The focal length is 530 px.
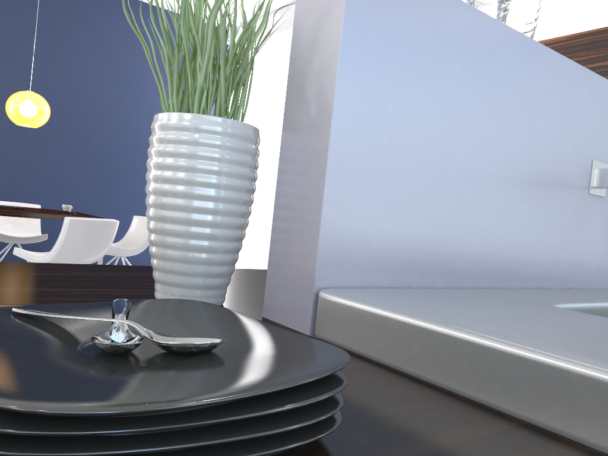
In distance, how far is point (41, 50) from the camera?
609cm

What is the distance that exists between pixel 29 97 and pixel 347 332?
4.88 m

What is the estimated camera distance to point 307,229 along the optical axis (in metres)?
0.61

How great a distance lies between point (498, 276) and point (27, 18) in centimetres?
667

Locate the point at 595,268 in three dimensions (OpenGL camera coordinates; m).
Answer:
(0.56, -0.08, -1.00)

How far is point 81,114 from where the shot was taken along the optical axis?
6.40 meters

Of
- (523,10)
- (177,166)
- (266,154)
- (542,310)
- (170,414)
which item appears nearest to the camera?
(170,414)

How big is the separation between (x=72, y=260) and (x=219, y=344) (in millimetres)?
3976

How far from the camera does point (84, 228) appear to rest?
3861 mm

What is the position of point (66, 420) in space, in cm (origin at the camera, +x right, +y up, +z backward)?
(-10, -8, -22)

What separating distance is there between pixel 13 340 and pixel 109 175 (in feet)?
22.3

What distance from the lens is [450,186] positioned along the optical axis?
28.6 inches

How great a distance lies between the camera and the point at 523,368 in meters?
0.39

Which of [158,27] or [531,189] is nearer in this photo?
[531,189]

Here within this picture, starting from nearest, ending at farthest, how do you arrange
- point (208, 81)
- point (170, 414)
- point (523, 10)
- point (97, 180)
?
point (170, 414), point (208, 81), point (523, 10), point (97, 180)

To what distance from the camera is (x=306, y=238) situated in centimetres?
62

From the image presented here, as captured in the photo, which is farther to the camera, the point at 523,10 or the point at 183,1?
the point at 523,10

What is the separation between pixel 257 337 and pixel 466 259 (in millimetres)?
470

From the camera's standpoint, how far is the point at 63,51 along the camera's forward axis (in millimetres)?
6234

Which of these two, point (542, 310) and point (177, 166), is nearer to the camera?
point (542, 310)

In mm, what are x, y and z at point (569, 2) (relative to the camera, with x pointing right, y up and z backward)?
(1956, 1662, -3885)

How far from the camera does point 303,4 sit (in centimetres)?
65

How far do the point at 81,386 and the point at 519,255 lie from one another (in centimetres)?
75
